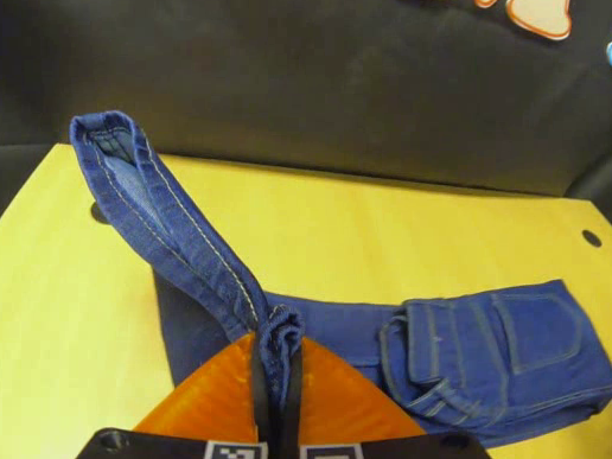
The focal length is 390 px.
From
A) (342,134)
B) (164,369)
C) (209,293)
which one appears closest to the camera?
(209,293)

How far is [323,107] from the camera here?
467 millimetres

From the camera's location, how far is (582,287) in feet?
1.579

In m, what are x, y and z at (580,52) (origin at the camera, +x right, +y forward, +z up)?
(0.455, 0.430, 0.303)

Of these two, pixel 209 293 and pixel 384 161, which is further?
pixel 384 161

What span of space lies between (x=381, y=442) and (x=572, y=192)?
2.793 feet

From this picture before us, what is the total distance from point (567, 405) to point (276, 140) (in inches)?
20.67

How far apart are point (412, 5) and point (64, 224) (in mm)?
507

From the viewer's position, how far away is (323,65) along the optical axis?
1.363 ft

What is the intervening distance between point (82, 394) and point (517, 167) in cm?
71.6

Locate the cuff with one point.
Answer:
(110,139)

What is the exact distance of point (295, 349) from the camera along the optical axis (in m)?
0.129

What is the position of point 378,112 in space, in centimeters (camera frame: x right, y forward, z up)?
(10.1, 48.3, 17.8)

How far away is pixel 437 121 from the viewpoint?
1.653 feet

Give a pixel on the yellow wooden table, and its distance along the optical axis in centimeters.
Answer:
(38, 345), 26.8 centimeters

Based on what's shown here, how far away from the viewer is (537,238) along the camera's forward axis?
55.9 cm

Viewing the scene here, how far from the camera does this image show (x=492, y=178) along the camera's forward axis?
611 mm

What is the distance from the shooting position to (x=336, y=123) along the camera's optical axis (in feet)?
1.611

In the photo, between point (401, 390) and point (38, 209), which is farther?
point (38, 209)
